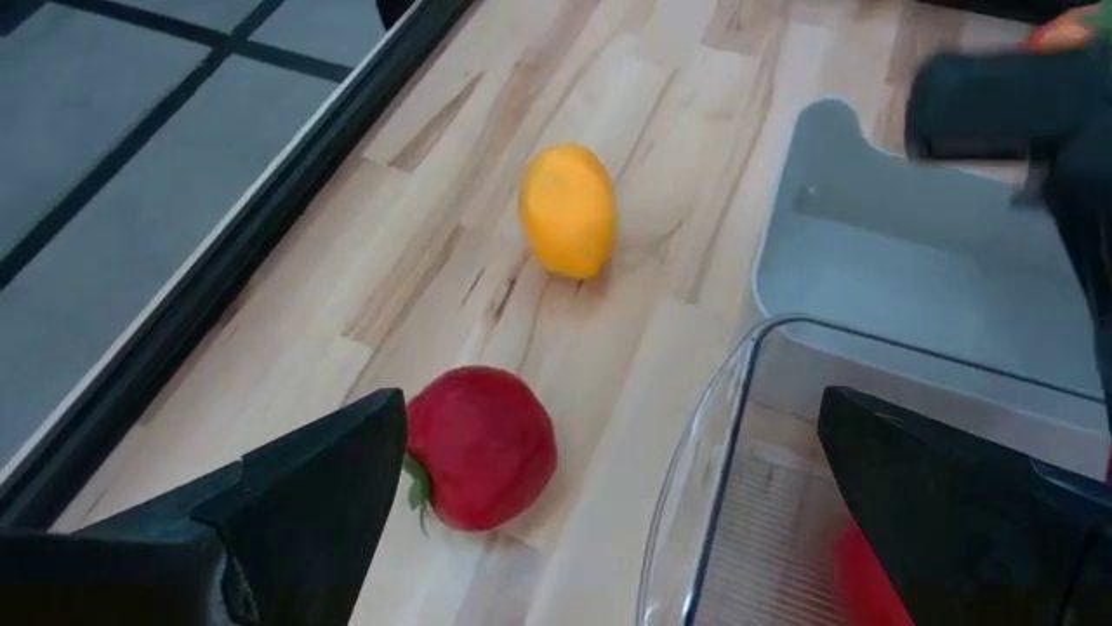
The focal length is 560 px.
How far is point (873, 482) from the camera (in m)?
0.09
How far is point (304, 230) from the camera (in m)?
0.35
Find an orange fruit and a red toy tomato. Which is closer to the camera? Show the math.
Orange fruit: pixel (565, 200), depth ≈ 28.7 cm
Red toy tomato: pixel (480, 461), depth ≈ 21.8 cm
Depths: 21.8 < 28.7
Answer: red toy tomato
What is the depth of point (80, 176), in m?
1.55
